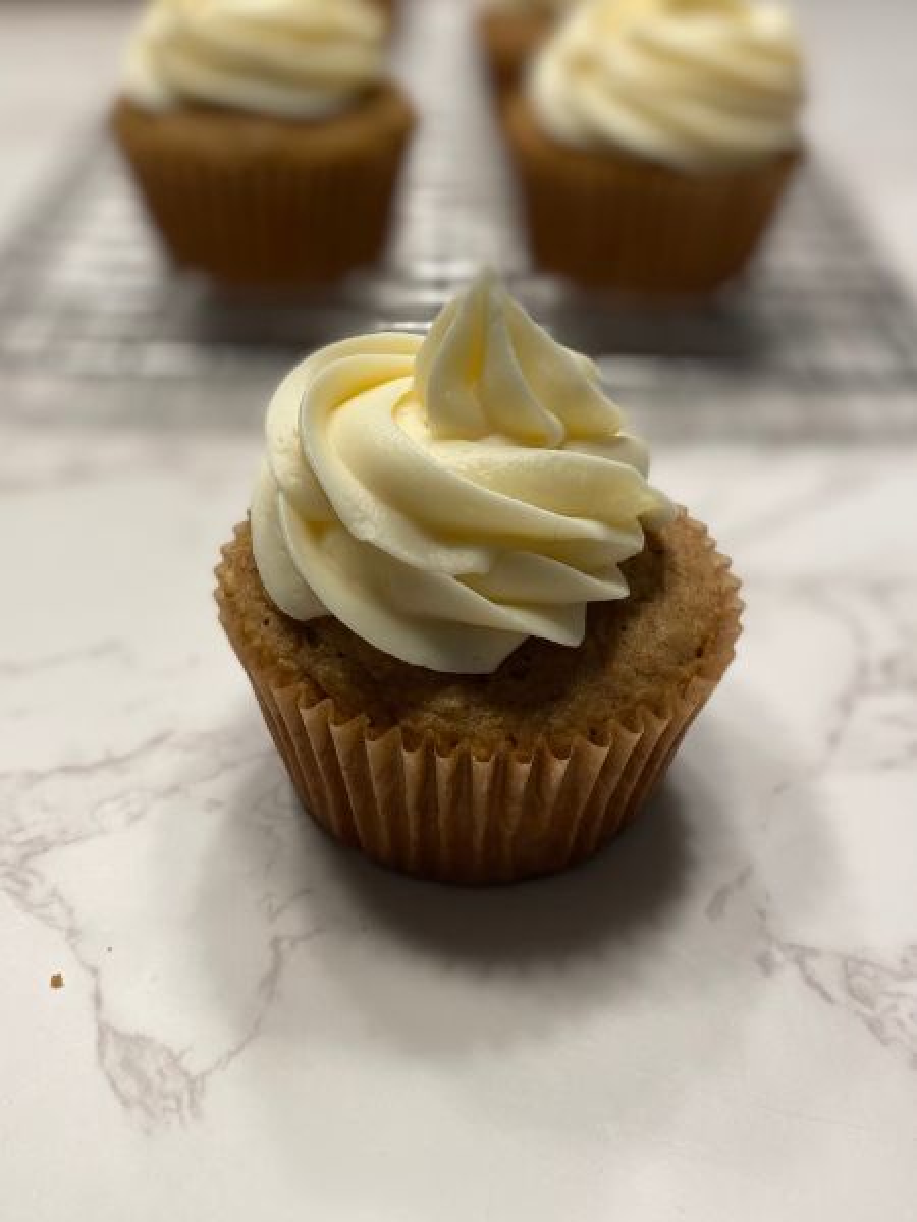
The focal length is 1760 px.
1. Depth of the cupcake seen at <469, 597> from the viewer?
8.8 in
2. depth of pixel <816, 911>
9.9 in
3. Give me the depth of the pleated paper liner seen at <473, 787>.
9.2 in
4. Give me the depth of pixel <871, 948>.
9.7 in
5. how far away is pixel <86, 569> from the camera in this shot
12.3 in
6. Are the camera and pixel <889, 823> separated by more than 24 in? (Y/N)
N
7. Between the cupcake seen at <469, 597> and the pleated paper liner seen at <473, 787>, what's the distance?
1.1 in
